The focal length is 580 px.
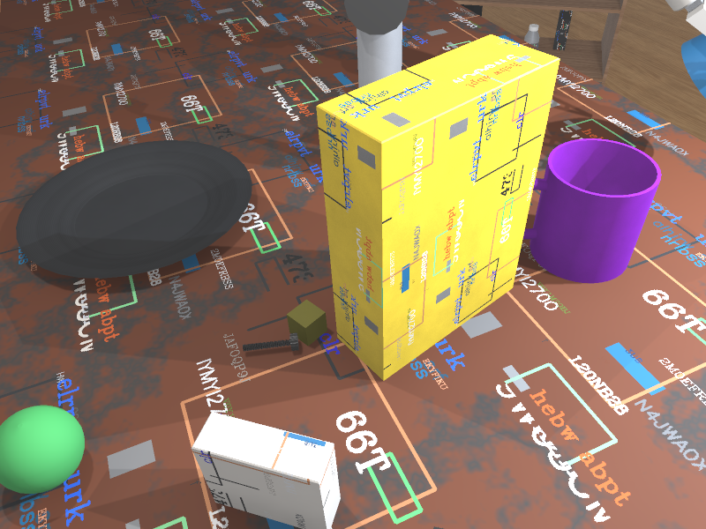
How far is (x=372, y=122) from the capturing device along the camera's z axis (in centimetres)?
32.3

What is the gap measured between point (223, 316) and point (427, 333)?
0.594 feet

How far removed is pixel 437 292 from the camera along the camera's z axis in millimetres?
431

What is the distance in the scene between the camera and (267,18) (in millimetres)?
1047

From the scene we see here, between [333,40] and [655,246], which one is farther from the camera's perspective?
[333,40]

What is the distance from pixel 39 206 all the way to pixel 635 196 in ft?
1.909

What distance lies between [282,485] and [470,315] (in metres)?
0.228

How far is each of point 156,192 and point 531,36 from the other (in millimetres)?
1631

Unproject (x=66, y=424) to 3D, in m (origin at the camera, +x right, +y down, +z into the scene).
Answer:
(-0.190, 0.106, 0.382)

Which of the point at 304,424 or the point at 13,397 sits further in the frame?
the point at 13,397

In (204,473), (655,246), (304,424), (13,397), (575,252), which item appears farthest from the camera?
(655,246)

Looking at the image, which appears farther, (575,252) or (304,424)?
(575,252)

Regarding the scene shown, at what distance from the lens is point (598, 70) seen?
1.908 m

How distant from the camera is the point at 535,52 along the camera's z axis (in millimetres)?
382

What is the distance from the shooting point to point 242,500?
36.7 cm

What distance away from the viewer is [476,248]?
43.5 centimetres

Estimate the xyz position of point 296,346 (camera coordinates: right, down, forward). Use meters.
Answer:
(-0.046, 0.067, 0.469)

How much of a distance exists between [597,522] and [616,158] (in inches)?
12.42

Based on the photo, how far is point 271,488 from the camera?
0.340 metres

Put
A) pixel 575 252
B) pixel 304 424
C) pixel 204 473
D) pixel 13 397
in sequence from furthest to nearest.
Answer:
pixel 575 252
pixel 13 397
pixel 304 424
pixel 204 473

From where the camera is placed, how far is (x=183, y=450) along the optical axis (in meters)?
0.414

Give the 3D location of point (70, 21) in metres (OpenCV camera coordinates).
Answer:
(-0.531, -0.456, 1.080)

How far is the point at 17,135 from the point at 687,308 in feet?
2.657
